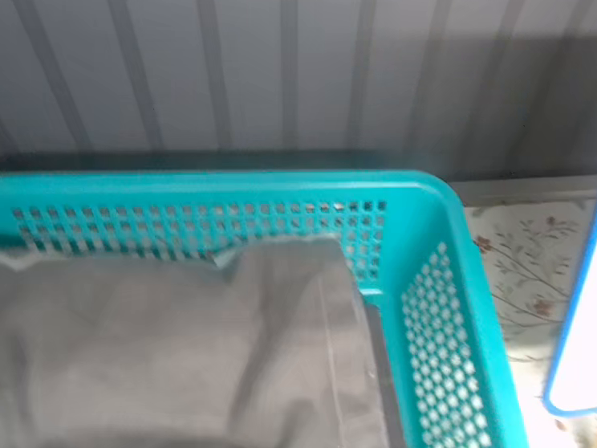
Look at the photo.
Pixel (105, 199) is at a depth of 38 cm.
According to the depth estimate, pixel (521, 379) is 40 cm from the camera.
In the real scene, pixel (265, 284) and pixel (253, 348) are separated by 4 cm, point to point.
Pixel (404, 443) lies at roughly 36 cm from the camera.
